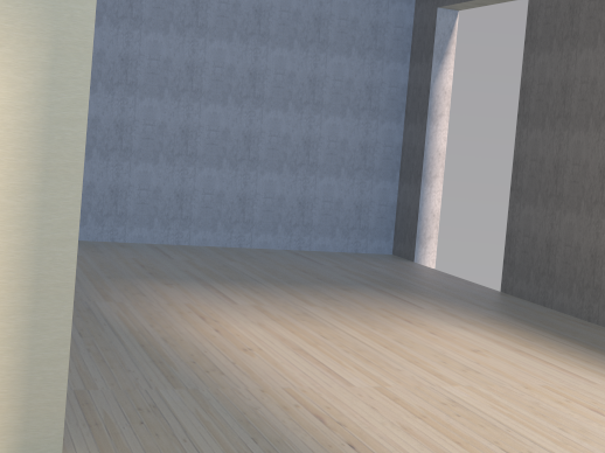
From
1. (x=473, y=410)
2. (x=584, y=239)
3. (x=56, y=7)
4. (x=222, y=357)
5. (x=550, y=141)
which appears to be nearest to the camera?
(x=56, y=7)

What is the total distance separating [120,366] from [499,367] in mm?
1637

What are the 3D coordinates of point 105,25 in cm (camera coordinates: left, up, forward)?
(147, 151, 785)

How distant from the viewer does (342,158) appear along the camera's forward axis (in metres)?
8.55

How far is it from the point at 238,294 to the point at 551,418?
8.58 feet

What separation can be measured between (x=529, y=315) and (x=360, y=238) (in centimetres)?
280

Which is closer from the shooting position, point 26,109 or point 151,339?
point 26,109

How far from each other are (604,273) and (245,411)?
3054 mm

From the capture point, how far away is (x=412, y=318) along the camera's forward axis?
223 inches

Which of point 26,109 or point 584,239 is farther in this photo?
point 584,239

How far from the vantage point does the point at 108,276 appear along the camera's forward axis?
248 inches

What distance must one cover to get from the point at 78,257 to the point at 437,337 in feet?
9.49

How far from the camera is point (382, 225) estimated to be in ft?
28.6

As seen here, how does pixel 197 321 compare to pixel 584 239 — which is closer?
pixel 197 321

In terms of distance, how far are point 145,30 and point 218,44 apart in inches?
22.6

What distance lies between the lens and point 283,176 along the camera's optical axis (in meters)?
8.41

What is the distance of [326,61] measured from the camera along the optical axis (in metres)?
8.41

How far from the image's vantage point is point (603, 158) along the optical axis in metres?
5.93

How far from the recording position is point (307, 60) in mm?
8369

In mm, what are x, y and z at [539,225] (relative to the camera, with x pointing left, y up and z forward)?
(-1520, 3, 6568)

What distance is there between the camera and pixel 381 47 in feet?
28.0

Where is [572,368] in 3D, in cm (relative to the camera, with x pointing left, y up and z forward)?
(-122, -64, 463)

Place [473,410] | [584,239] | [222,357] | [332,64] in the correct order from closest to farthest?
[473,410] → [222,357] → [584,239] → [332,64]
